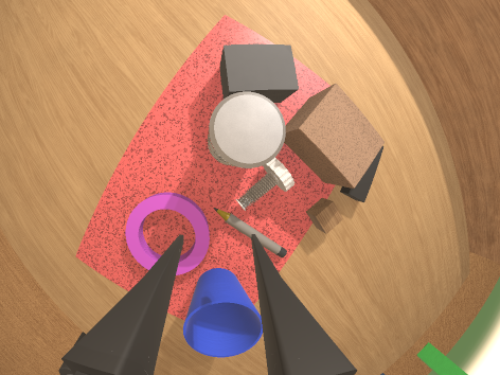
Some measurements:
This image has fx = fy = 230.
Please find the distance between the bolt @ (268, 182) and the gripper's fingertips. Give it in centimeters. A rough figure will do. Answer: 13 centimeters
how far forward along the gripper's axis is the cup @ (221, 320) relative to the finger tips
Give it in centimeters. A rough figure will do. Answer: 6 centimeters
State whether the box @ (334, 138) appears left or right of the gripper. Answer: Right
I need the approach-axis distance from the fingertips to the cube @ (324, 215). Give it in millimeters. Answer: 116 millimeters
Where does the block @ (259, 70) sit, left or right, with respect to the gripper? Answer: Right
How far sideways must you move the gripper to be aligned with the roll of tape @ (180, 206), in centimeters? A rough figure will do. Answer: Left by 5 centimeters
